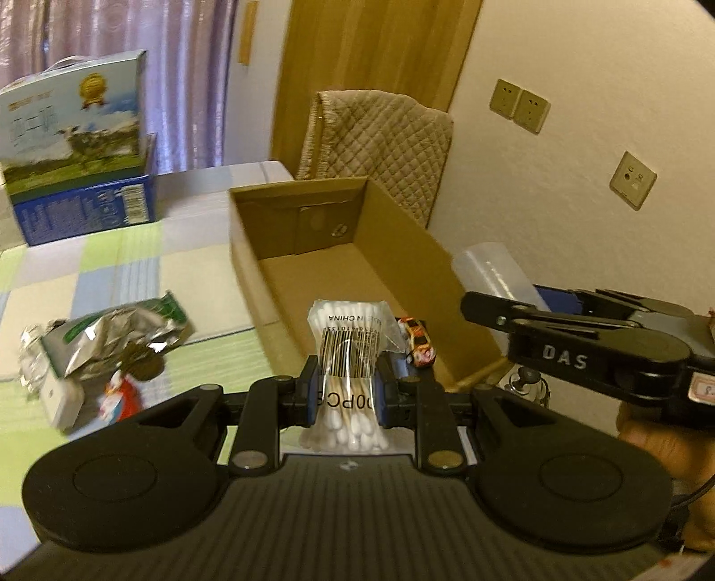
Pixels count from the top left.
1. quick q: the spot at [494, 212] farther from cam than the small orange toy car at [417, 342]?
Yes
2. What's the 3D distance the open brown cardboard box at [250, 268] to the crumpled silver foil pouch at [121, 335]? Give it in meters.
~0.179m
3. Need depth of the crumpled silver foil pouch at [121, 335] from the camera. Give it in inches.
~12.4in
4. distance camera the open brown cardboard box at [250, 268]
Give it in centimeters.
~32.9cm
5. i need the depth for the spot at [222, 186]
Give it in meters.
~0.634m
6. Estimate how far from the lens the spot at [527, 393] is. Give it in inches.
~22.3in
